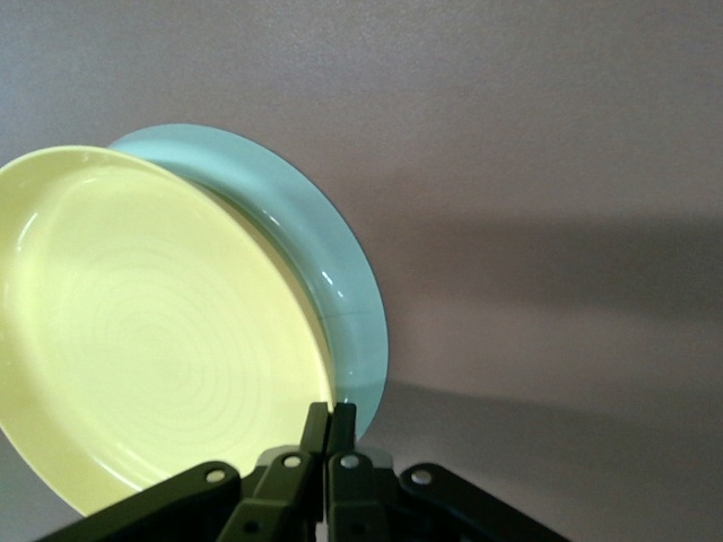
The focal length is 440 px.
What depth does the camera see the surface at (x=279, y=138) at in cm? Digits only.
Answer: 16.7
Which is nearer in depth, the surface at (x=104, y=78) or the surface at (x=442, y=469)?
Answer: surface at (x=442, y=469)
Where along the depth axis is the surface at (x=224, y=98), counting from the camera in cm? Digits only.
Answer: 16.9
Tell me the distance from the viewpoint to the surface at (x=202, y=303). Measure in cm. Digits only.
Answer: 18.0
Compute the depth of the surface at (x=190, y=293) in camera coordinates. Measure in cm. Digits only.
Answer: 18.0
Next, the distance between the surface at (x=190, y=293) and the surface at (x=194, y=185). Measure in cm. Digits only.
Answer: 4.6
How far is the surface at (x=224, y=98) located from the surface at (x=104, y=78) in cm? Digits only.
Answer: 5.9
